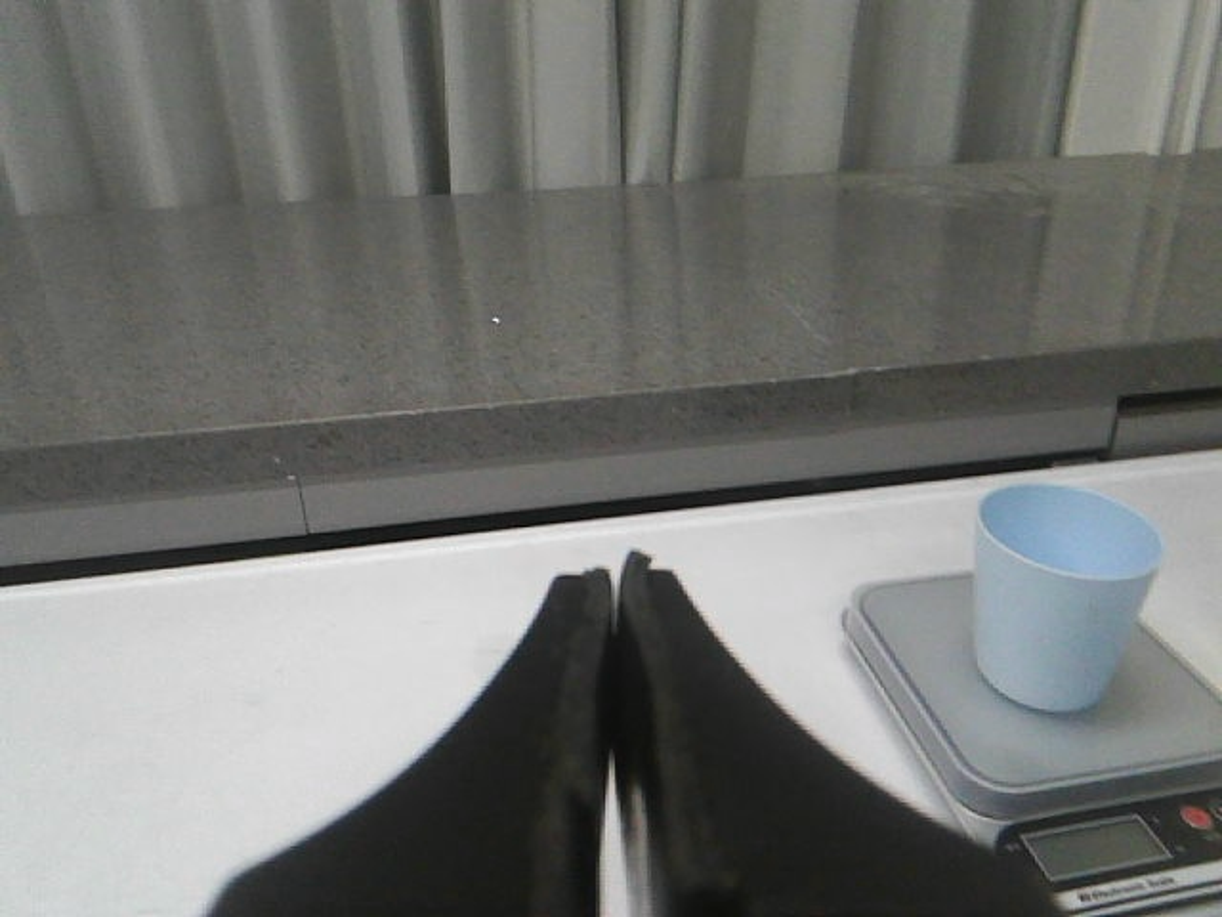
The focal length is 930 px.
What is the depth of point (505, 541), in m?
0.633
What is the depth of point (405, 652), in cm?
53.3
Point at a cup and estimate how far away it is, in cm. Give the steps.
Location: (1051, 533)
Endpoints: (1006, 696), (1086, 489)
Size in the image = √((1086 − 1006)² + (696 − 489)²) = 222 px
Actual size ≈ 10.2 cm
Distance = focal length × actual size ÷ size in the image = 930 × 10.2 ÷ 222 = 42.7 cm
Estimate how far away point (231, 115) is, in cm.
110.2
